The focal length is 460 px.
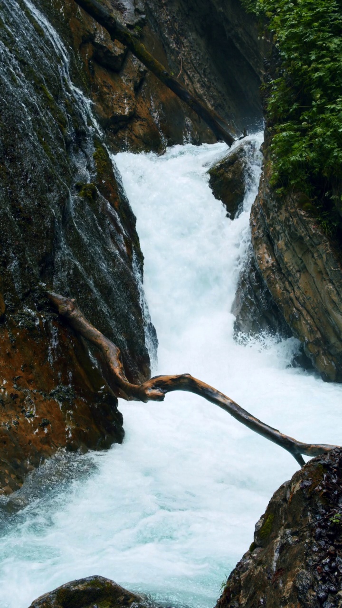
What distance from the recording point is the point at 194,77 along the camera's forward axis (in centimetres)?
1898

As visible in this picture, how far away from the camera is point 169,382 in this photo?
468 centimetres

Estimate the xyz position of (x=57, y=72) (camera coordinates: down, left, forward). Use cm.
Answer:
(-492, 241, 970)

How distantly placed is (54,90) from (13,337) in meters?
5.97

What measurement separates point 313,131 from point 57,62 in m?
6.07

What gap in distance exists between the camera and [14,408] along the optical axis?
484 cm

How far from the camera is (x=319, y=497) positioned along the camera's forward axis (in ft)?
7.91

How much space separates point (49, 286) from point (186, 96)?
11008mm

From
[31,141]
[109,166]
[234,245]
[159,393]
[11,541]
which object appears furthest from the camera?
[234,245]

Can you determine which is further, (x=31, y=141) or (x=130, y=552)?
(x=31, y=141)

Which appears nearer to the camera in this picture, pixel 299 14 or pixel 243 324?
pixel 299 14

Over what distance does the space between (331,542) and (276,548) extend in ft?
1.16

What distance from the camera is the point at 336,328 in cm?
852

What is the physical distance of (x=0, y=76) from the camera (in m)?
6.77

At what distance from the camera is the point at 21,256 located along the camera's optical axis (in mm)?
5715

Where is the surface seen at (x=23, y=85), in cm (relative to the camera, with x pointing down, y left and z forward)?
(-356, 240, 744)

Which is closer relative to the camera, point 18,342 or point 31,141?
point 18,342

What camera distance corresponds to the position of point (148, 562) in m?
3.71

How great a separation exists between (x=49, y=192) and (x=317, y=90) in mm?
4942

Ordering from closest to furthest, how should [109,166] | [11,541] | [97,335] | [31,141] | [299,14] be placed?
[11,541], [97,335], [31,141], [299,14], [109,166]

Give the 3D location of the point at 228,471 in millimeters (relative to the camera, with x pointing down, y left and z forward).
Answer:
(2047, -698, 5562)

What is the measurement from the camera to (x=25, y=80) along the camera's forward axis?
25.1 feet

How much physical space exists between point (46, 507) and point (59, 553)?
69 cm
